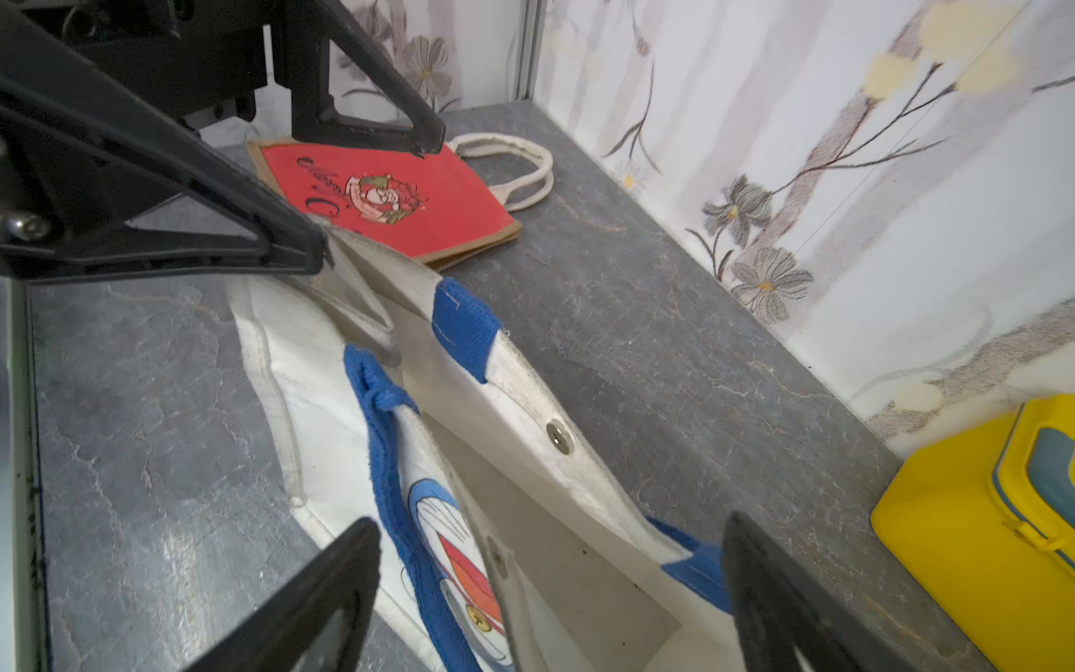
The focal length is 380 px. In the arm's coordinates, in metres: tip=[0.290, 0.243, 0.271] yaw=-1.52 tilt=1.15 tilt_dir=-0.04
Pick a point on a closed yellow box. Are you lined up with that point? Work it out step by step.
Closed yellow box: at (988, 523)
Where the gripper would land, going straight down: (482, 617)
Gap right in the picture ≈ 0.399 m
Gap up in the picture ≈ 0.060 m
Picture right, in the arm's axes = (cos(yaw), sin(yaw)) = (cos(-1.52), sin(-1.52)) = (0.051, -0.999)
Picture up, in the arm's axes = (-sin(yaw), cos(yaw)) = (0.999, 0.051)
Move = gap right · picture right + gap up · picture up = 0.399 · (0.051, -0.999) + 0.060 · (0.999, 0.051) = (0.080, -0.396) m
New position = tip + move = (0.290, 0.243) + (0.080, -0.396) = (0.370, -0.153) m
Length of the move = √(0.080² + (-0.396)²) = 0.404 m
Lined up (within 0.02 m)? 0.404 ≥ 0.02, so no
